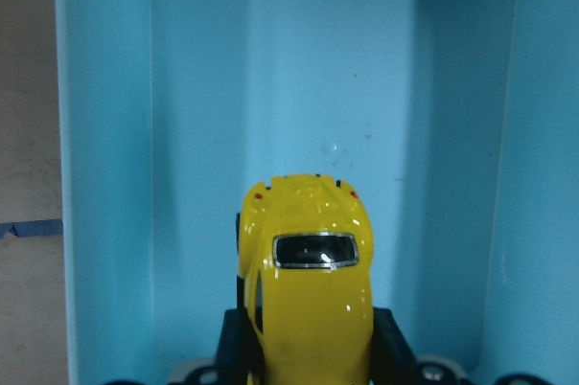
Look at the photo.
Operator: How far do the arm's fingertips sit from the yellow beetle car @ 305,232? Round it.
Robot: 5 centimetres
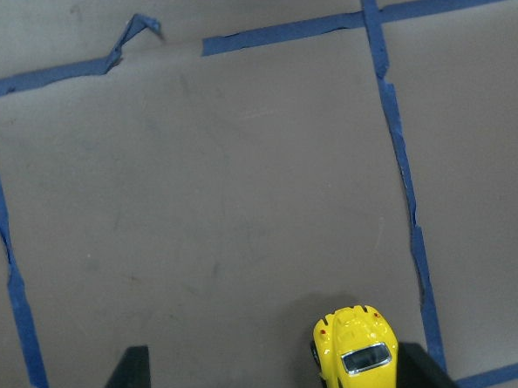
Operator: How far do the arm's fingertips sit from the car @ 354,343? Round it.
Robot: 8 centimetres
